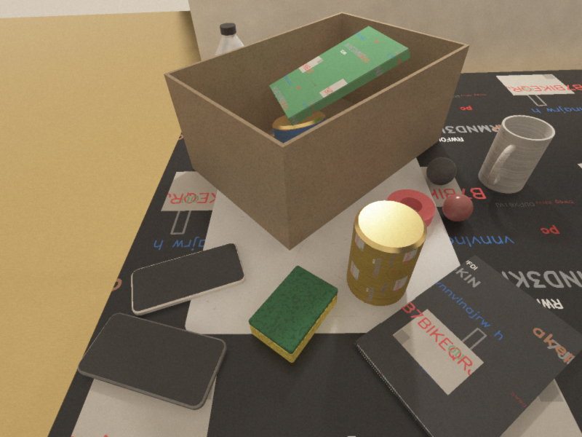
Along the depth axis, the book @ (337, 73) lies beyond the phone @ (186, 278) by 7.7 cm.
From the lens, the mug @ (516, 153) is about 48.5 cm away.
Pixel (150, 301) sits 41.3 cm from the camera.
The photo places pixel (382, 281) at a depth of 36.5 cm.
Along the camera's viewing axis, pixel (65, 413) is 33.9 cm out.
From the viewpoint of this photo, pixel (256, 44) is 55.8 cm away.
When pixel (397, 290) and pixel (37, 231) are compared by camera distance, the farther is pixel (37, 231).
